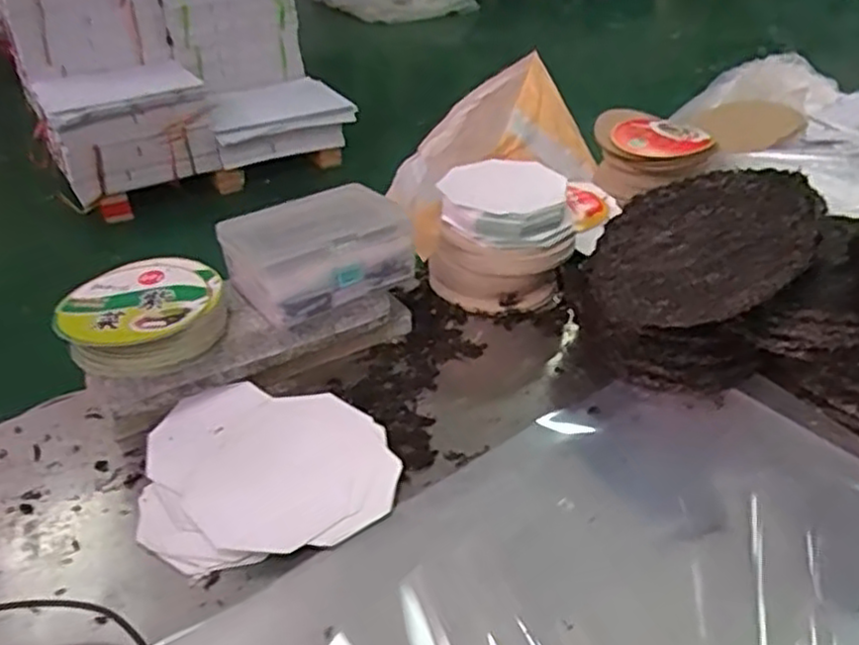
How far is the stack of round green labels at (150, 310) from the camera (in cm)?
70.7
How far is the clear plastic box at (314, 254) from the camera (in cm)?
77.8
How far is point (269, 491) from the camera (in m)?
0.659
